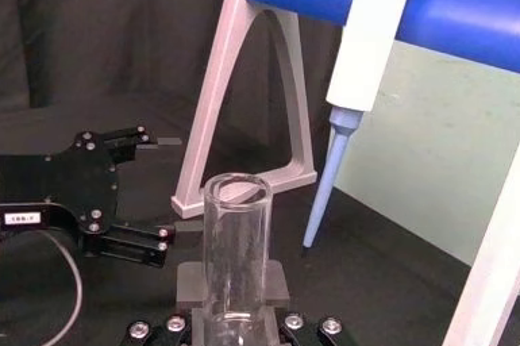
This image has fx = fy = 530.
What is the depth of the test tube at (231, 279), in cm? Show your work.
Real span ≈ 1.6 cm
Endpoints: (204, 279), (265, 280)
Span in pixels = √((265 - 204)² + (280 - 279)²) = 61 px
Distance from the camera = focal length · real span / span in pixels = 530 · 1.6 / 61 = 13.9 cm
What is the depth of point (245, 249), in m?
0.14
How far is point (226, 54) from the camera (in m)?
0.48
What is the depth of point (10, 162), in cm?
34.3
